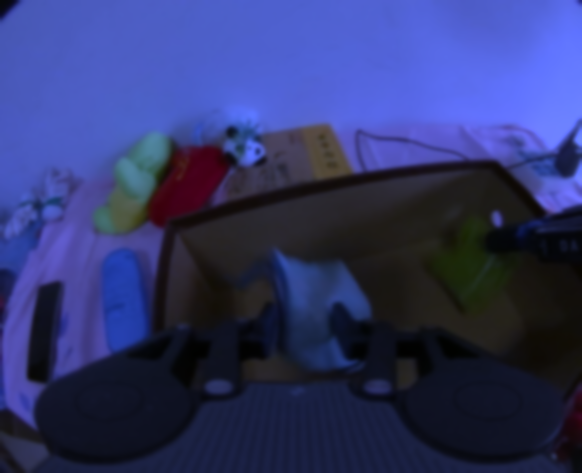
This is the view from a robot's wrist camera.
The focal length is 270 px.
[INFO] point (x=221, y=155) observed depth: 377 millimeters.
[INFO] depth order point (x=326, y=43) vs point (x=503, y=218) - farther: Point (x=326, y=43).
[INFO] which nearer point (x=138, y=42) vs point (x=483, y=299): Point (x=483, y=299).
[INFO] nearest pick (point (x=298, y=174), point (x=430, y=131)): Point (x=298, y=174).
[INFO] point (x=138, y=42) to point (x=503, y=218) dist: 564 millimeters.
